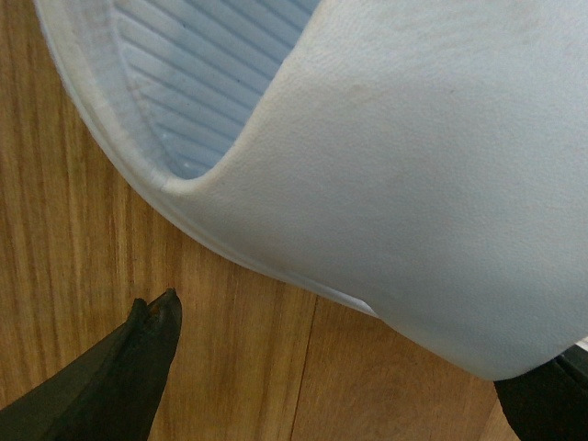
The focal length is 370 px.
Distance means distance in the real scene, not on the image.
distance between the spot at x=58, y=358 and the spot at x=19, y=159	6.2 cm
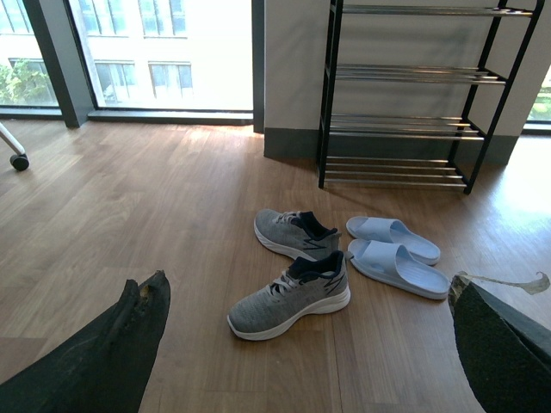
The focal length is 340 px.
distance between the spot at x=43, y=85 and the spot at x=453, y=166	187.6 cm
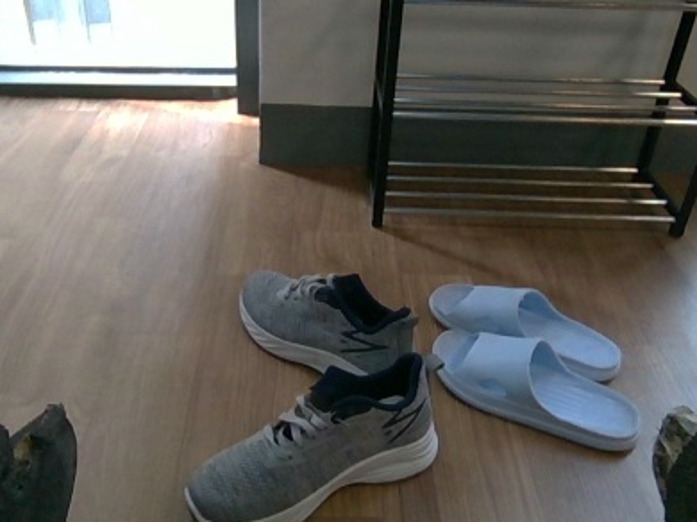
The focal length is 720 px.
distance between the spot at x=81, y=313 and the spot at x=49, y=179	45.2 cm
